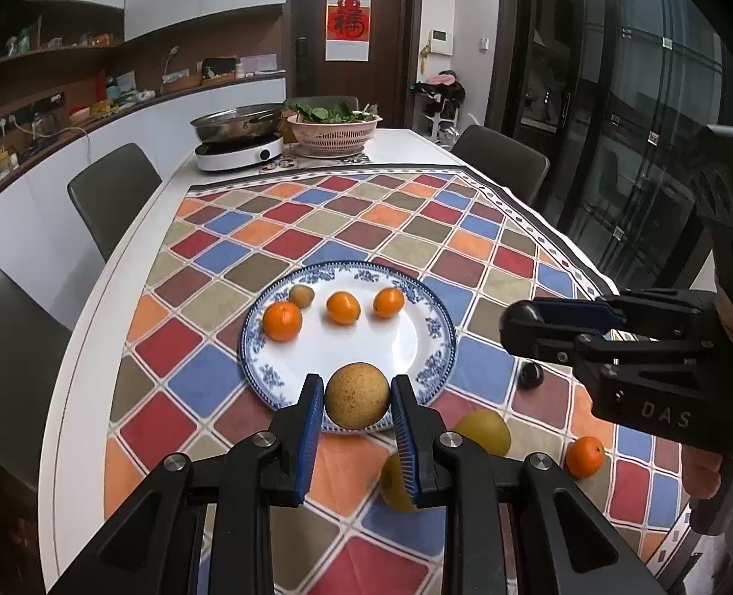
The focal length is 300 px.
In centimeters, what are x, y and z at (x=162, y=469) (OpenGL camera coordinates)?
(-5.4, -4.6, -5.7)

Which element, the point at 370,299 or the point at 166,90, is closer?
the point at 370,299

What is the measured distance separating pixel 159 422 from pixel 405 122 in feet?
8.008

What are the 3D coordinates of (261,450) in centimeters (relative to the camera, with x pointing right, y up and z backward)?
(-2.9, -4.2, -7.1)

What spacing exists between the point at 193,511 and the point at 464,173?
32.61 inches

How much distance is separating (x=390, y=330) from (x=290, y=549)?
230 millimetres

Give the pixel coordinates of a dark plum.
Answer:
(530,374)

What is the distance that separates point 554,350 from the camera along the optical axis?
0.117m

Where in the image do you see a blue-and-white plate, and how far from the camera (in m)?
(379,346), 0.298 m

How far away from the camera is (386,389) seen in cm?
11.7

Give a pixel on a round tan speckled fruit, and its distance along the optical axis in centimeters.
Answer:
(358, 394), 11.0 centimeters

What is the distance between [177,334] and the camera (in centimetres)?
29.3

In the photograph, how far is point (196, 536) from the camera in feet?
0.165

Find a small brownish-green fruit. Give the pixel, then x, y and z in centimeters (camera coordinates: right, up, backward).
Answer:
(302, 296), at (-6.9, 0.1, -32.0)

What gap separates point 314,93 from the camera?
188.0 cm

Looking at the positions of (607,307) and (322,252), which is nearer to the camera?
(607,307)

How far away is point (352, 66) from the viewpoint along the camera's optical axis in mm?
1794

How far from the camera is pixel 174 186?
2.036 feet

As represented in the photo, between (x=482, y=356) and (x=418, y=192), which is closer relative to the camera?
(x=482, y=356)

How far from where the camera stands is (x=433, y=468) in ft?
0.231

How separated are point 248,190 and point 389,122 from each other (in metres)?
2.064
